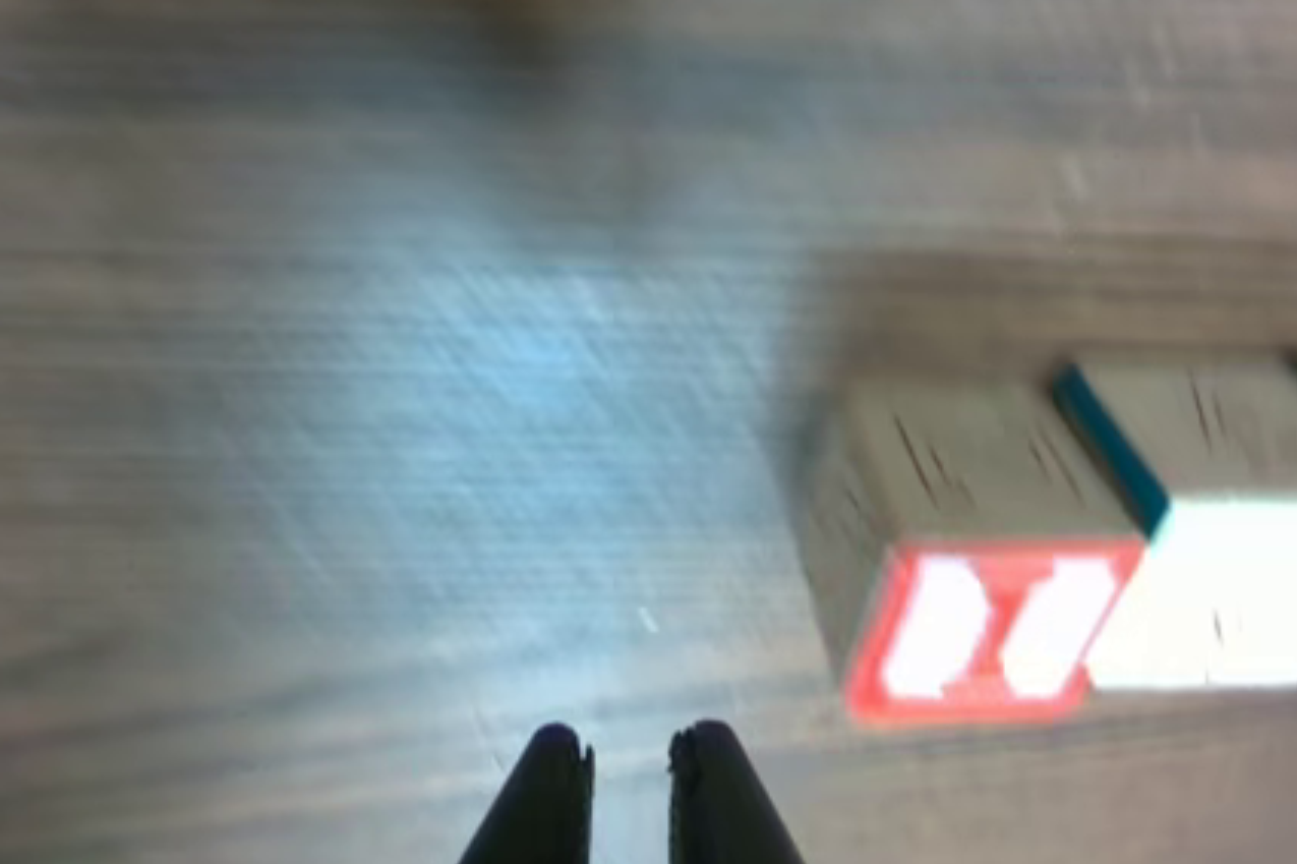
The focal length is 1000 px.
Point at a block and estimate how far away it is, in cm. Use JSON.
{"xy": [1280, 514], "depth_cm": 10.5}
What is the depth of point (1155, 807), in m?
0.201
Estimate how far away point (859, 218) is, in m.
0.113
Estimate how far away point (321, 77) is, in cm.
9.9
